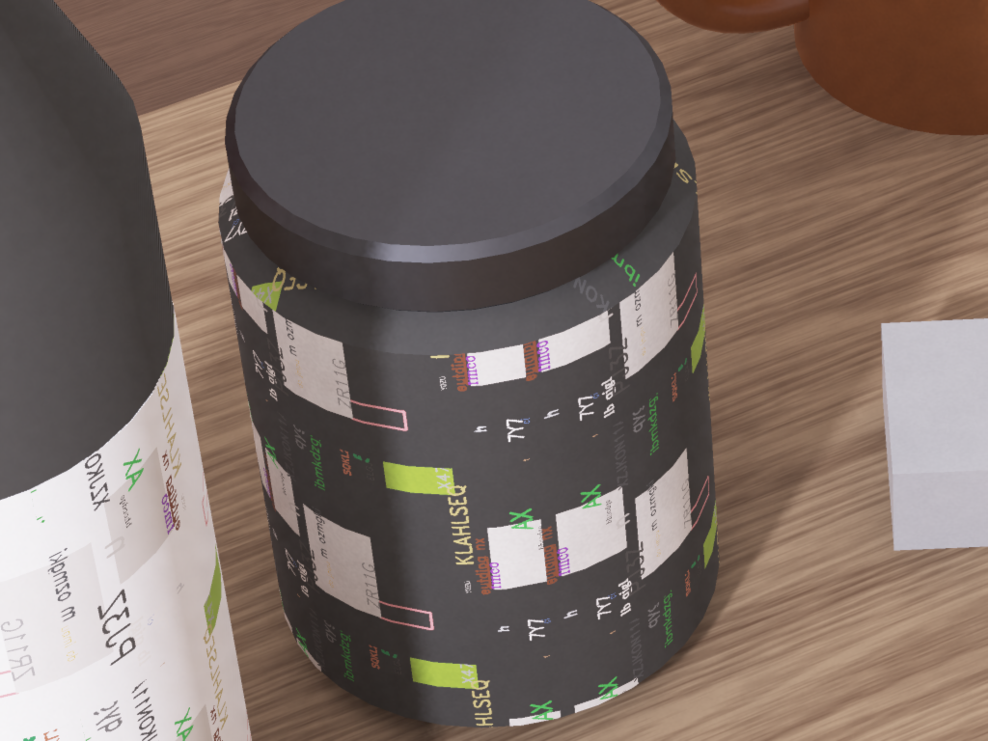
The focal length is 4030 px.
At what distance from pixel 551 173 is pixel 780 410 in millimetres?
142

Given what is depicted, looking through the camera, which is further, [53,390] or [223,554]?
[223,554]

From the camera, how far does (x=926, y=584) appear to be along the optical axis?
0.78 m

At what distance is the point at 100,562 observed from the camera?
2.021 feet

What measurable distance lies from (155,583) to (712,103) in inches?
11.57

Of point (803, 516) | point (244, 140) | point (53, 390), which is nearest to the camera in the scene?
point (53, 390)

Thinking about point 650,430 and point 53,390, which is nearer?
point 53,390

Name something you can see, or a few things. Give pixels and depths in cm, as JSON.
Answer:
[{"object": "jar", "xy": [474, 352], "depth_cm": 68.7}]

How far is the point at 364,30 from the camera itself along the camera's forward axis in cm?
72.2

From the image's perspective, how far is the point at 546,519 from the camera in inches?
28.20

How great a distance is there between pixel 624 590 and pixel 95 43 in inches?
51.49

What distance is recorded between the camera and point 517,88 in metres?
0.71

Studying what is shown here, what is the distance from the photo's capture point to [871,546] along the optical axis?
2.578 feet

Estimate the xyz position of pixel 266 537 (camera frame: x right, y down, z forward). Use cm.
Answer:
(-4.5, 3.3, 80.1)

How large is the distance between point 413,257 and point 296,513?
3.03 inches

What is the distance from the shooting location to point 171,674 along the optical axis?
25.32 inches

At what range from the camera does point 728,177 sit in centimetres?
87.1

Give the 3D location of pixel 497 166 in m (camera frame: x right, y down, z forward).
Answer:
(0.001, -0.035, 0.691)
